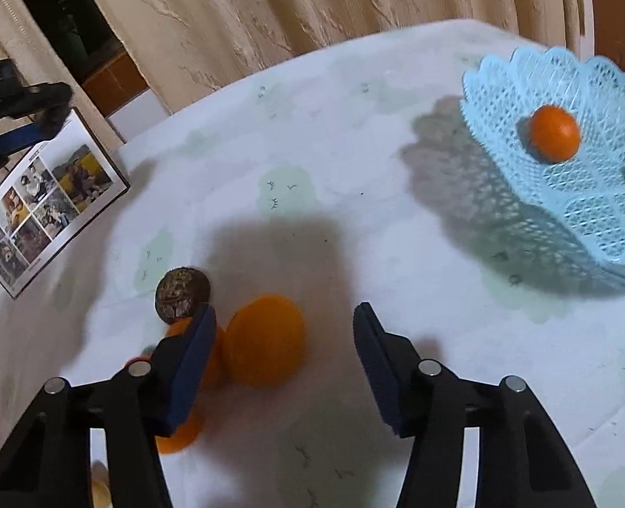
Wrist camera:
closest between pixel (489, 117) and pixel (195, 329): Pixel (195, 329)
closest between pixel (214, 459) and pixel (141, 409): Pixel (141, 409)
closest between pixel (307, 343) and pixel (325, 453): Pixel (325, 453)
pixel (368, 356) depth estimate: 10 centimetres
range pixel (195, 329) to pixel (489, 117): 19 centimetres
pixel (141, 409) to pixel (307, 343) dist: 10 centimetres
